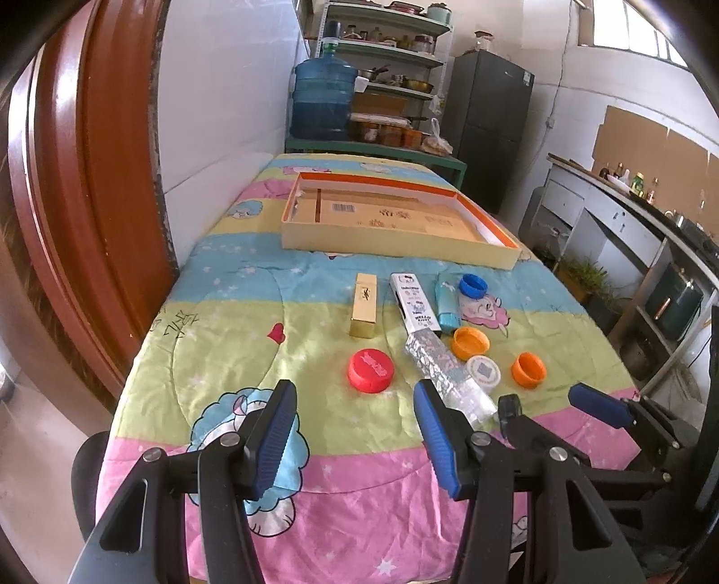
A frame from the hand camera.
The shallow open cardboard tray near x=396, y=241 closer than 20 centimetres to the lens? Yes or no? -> no
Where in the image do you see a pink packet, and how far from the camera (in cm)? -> I don't see the pink packet anywhere in the frame.
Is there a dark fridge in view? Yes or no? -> yes
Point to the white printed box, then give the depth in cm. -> x=414, y=302, 22.9 centimetres
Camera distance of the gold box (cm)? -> The depth is 21.1 centimetres.
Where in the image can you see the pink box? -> I can't see the pink box here.
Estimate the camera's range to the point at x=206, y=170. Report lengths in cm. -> 28.4 centimetres.
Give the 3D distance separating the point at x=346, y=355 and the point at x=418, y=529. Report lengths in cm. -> About 12.4 centimetres apart.
